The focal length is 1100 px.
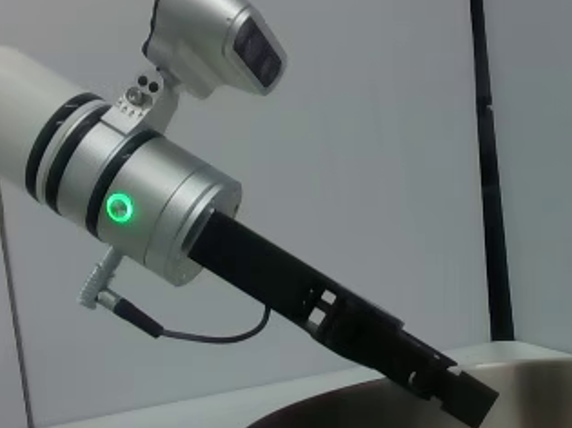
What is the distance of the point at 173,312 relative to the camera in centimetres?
82.6

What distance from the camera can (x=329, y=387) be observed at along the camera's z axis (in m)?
0.83

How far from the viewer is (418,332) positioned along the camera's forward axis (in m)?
0.89

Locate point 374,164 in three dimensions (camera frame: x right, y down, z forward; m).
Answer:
(0.070, -0.040, 0.872)

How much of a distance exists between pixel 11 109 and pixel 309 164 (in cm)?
40.2

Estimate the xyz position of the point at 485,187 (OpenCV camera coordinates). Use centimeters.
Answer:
(16.5, -2.2, 90.5)

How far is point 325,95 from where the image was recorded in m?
0.86

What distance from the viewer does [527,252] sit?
34.67 inches

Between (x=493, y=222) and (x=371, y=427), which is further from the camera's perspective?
(x=493, y=222)

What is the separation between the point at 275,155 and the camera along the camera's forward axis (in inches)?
33.27

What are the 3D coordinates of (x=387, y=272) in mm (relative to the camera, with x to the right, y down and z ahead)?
(82, 47, 880)

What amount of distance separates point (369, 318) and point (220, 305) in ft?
1.27

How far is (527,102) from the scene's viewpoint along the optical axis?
2.811 feet

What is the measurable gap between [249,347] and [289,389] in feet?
0.15

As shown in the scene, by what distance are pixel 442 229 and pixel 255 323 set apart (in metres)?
0.17

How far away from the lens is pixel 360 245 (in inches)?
34.30

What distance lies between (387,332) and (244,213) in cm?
38.9

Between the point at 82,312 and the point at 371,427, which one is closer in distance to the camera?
the point at 371,427

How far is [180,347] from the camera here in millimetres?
829

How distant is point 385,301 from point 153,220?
444 mm
